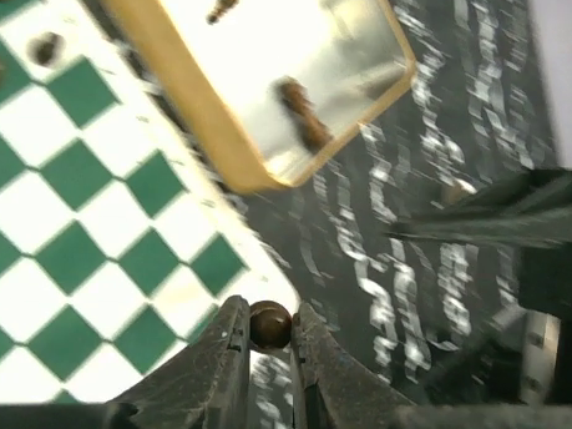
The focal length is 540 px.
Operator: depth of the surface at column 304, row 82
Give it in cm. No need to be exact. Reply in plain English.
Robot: The camera is 45 cm from the surface at column 304, row 82.
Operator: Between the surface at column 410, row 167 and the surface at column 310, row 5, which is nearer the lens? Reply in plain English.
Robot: Going with the surface at column 310, row 5.
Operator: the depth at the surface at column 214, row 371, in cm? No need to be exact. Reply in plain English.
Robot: I'd say 9 cm.
